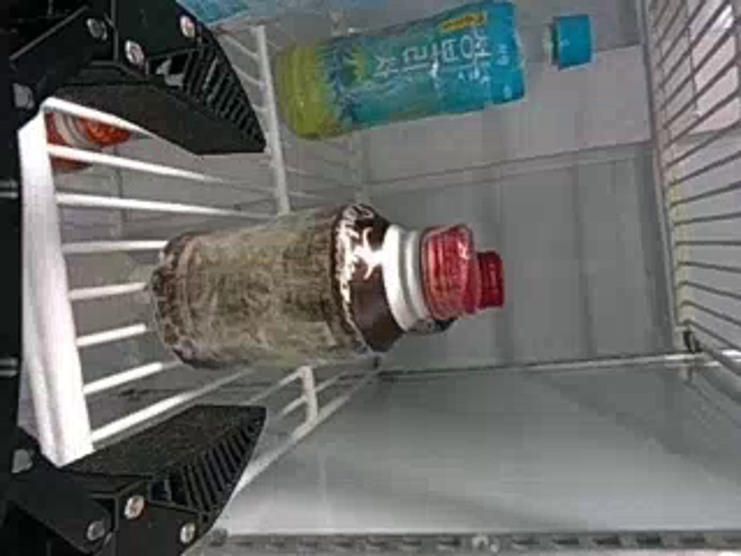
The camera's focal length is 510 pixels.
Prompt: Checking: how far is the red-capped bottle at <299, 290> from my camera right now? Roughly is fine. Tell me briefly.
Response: The red-capped bottle at <299, 290> has a depth from the camera of 19 cm.

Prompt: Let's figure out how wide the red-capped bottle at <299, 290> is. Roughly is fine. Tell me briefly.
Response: The real width of the red-capped bottle at <299, 290> is roughly 6 cm.

